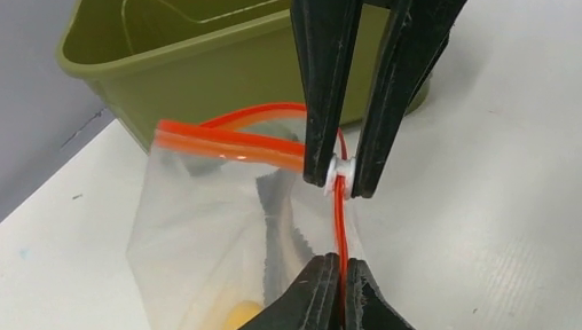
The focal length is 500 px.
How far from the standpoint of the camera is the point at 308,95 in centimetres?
16.1

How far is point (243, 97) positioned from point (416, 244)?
0.224m

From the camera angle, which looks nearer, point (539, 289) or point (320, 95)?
point (320, 95)

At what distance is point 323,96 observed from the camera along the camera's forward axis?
0.521 ft

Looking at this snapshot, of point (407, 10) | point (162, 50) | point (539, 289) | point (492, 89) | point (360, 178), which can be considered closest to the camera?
point (407, 10)

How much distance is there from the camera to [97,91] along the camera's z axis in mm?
505

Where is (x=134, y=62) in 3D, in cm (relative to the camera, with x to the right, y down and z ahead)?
(-13.4, -8.8, 46.4)

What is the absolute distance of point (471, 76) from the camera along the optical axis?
1.871 feet

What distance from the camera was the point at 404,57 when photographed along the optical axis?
15.0cm

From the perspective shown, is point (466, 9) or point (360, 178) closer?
point (360, 178)

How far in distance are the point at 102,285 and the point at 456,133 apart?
1.291 feet

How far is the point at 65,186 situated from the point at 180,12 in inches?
10.83

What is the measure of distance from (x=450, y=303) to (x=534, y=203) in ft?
0.412

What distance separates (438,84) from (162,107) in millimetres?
306

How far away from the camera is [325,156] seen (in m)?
0.170

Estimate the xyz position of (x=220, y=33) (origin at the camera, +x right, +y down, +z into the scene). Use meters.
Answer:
(-0.059, -0.113, 0.455)

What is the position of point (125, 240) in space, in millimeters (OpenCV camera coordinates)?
(-174, 81, 553)

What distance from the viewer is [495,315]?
1.189 feet

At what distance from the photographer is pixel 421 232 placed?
440 millimetres

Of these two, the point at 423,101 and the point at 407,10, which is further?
the point at 423,101

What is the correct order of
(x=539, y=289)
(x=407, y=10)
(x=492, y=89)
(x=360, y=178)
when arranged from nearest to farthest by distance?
(x=407, y=10), (x=360, y=178), (x=539, y=289), (x=492, y=89)

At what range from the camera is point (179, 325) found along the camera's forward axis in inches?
17.86

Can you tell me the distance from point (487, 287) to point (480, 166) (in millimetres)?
136
